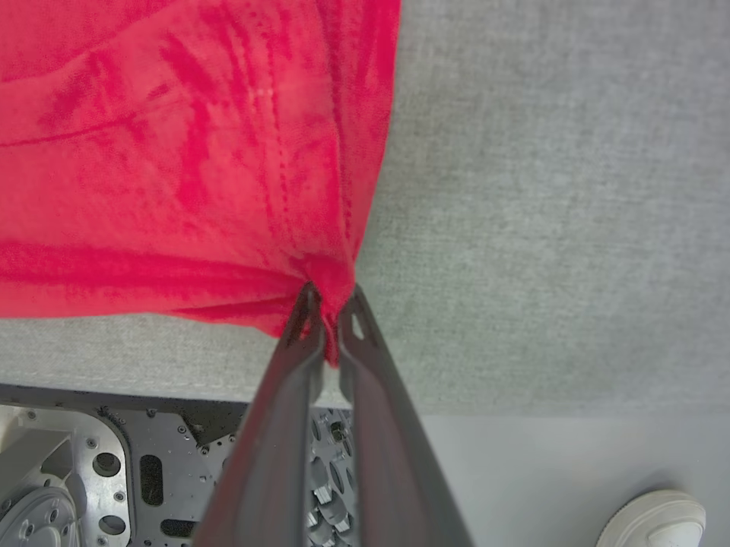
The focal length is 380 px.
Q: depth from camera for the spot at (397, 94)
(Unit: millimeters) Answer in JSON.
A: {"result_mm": 95}
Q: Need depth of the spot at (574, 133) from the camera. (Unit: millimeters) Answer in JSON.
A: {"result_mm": 103}
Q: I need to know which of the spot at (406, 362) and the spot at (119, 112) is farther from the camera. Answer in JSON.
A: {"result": "spot at (406, 362)"}
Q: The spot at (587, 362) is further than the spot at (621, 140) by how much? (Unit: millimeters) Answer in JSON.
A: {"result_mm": 25}
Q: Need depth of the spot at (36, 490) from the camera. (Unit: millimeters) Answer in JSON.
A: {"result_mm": 286}
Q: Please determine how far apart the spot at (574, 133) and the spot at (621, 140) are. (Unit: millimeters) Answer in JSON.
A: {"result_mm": 14}
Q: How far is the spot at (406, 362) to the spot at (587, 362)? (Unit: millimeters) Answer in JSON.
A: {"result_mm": 61}
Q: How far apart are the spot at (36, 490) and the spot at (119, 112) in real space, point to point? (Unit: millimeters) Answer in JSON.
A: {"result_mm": 376}
